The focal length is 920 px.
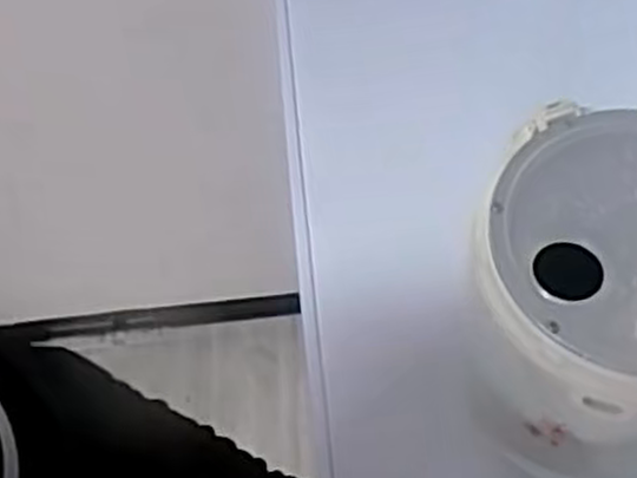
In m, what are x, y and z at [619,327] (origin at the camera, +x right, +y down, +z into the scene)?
(0.167, 0.050, 0.496)

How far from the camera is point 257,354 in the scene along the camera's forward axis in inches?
71.10

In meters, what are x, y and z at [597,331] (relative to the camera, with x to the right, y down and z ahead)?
(0.154, 0.051, 0.495)

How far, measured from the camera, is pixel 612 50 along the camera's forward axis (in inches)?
46.16

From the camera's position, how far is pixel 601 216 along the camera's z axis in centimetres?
54.1

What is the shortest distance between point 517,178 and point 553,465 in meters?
0.19

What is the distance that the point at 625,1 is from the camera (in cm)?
112.7

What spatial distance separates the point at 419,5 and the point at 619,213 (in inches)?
27.32

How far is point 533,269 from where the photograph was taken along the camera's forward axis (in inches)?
20.78

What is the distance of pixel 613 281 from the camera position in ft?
1.70

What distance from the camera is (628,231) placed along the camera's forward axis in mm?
535

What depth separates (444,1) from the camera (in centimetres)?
116.3

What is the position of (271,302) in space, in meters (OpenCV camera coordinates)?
(-0.089, 0.127, 1.887)

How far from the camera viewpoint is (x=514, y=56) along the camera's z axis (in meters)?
1.20
